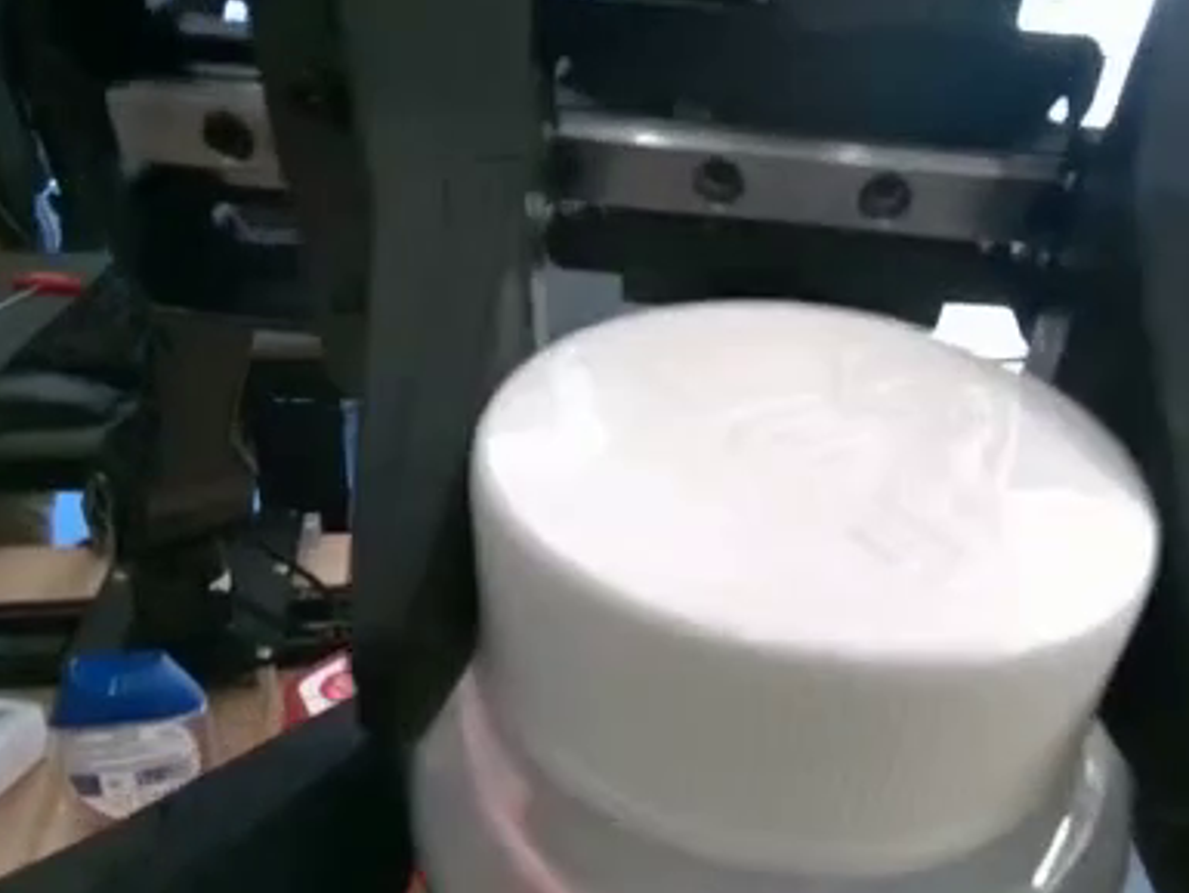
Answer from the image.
The white cap is roughly 4.4 cm across.
The camera's distance to the white cap comes out to 6.4 cm.
